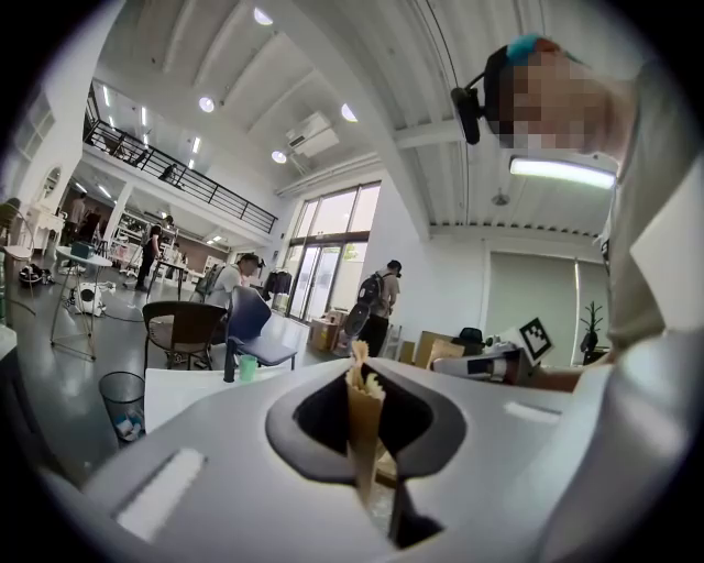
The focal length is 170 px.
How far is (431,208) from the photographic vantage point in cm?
243.8

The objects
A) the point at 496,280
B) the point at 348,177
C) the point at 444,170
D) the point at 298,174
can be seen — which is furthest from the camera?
the point at 298,174

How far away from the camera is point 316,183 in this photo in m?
5.09

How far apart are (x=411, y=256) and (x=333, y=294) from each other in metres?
2.08

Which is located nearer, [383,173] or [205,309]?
[205,309]

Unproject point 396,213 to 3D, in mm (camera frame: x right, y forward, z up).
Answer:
(881, 3449, 1461)

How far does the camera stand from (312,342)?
110.02 inches

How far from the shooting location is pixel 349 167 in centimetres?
426.0

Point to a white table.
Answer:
(187,397)

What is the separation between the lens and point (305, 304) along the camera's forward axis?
14.556 ft

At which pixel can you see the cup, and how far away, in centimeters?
(249, 368), 53.9 centimeters

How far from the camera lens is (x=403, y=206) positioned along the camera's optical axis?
3415mm

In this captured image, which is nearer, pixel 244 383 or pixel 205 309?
pixel 244 383

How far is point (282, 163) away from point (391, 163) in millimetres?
5500

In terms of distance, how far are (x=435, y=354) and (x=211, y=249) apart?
8.58m

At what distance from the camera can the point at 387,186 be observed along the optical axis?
148.87 inches

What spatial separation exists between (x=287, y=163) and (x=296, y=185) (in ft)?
2.95

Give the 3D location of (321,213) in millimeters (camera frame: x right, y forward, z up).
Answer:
(-1123, 5123, 2163)

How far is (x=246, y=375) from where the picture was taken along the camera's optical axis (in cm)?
53.3
